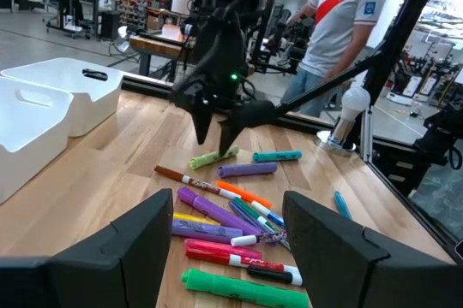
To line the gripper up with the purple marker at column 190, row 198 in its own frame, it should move 34 mm to the left and 122 mm down.
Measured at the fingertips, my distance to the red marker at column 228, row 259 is 200 mm.
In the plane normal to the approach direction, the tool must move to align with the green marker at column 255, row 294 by 33 mm to the right and 151 mm down.
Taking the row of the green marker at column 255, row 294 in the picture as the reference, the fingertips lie above it.
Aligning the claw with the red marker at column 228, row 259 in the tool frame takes 10 mm to the right and 144 mm down.
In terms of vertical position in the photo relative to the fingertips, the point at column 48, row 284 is further down.
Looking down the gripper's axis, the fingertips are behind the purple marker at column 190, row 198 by 230 mm.
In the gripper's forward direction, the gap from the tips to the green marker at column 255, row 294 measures 99 mm.
